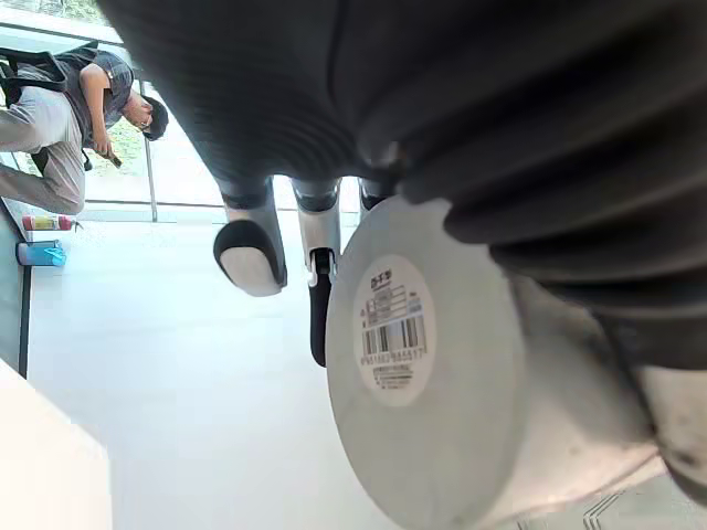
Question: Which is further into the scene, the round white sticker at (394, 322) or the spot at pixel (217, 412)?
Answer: That would be the spot at pixel (217, 412).

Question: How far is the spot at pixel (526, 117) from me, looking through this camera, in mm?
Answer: Approximately 48 millimeters.

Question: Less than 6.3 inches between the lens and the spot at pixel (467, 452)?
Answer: yes

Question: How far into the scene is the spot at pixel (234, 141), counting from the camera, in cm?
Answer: About 7.6 centimeters from the camera.

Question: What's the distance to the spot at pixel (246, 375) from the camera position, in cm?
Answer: Estimated at 140.3 centimeters.

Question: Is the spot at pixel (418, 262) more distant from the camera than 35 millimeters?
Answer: yes

